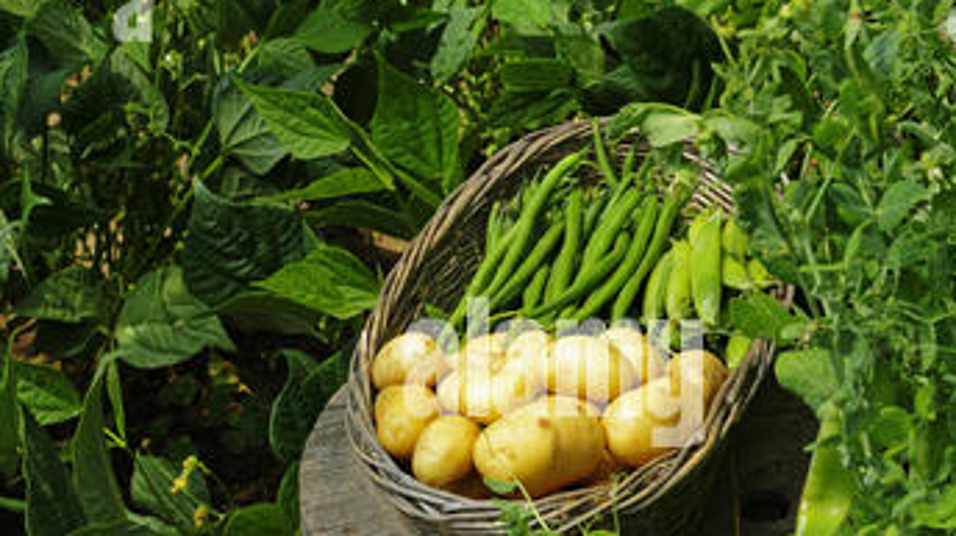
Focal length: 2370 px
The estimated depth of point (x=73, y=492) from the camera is 1823 mm.
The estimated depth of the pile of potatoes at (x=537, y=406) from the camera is 1596 mm.
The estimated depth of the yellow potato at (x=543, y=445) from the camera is 1563 mm.
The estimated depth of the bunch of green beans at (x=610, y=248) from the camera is 1802 mm.
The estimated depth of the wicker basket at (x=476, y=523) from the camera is 1532 mm.
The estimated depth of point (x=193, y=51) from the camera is 2210 mm.
